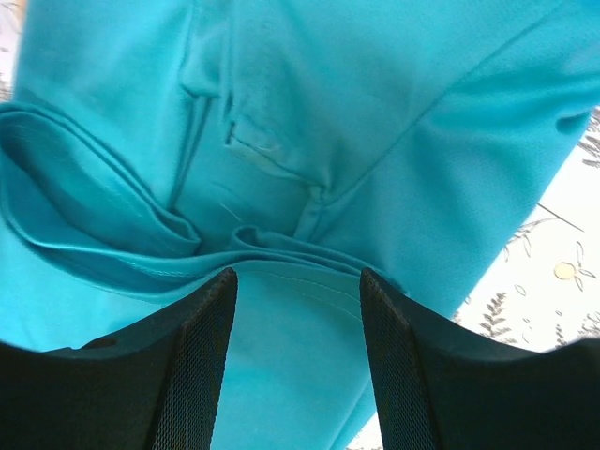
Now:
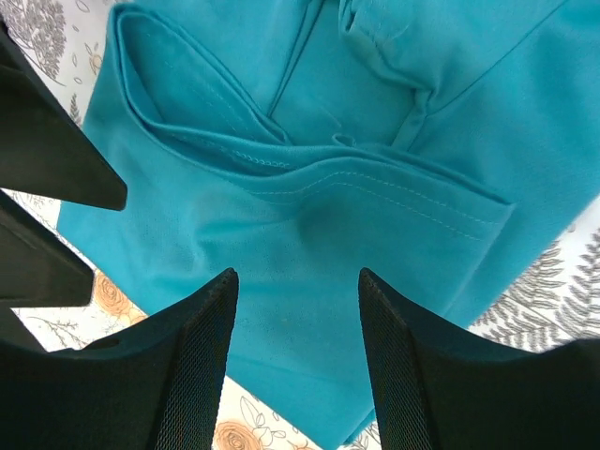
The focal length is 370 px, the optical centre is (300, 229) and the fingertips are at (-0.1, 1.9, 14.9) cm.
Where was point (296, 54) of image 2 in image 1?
[191, 148]
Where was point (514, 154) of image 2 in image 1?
[408, 241]
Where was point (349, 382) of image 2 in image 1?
out of view
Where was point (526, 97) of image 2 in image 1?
[411, 188]
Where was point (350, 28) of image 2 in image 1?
[229, 142]
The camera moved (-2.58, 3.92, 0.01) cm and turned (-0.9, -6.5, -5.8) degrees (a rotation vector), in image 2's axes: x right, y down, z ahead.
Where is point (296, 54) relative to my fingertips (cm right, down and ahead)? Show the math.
Match in image 1: (191, 148)
Lens distortion: small
Corrected for the turn = (191, 148) rotated by (0.9, 6.5, 5.8) degrees = (244, 136)
Shift in y = 136 - 54 = 82 px
Pixels from centre = 136 - 229 = -93 px
Depth = (focal length × move down - pixels from centre × move ahead) / shift = (370 × 3.92 - (-93) × 0.01) / 82 = (1450.4 - (-0.93)) / 82 = 1451.33 / 82 = 17.7 cm
Right of the camera = (x - centre x) × depth / focal length = (296 - 300) × 17.7 / 370 = -0.2 cm
Down from the camera = (y - centre y) × depth / focal length = (54 - 229) × 17.7 / 370 = -8.4 cm
Offset = (right, down, depth) - fingertips = (-0.2, -8.4, 17.7) - (-0.1, 1.9, 14.9) = (-0.1, -10.3, 2.8) cm
Would closing now pinch that exact spot? no
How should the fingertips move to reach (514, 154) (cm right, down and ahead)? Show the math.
Match in image 1: (408, 241)
Lens distortion: small
Corrected for the turn = (408, 241) rotated by (0.9, 6.5, 5.8) degrees = (454, 249)
Shift in y = 249 - 154 = 95 px
Pixels from centre = 249 - 229 = 20 px
Depth = (focal length × move down - pixels from centre × move ahead) / shift = (370 × 3.92 - 20 × 0.01) / 95 = (1450.4 - 0.2) / 95 = 1450.2 / 95 = 15.3 cm
Right of the camera ≈ 9.0 cm
Down from the camera ≈ -3.1 cm
Offset = (right, down, depth) - fingertips = (9.0, -3.1, 15.3) - (-0.1, 1.9, 14.9) = (9.1, -5.0, 0.4) cm
Would closing now pinch that exact spot? no
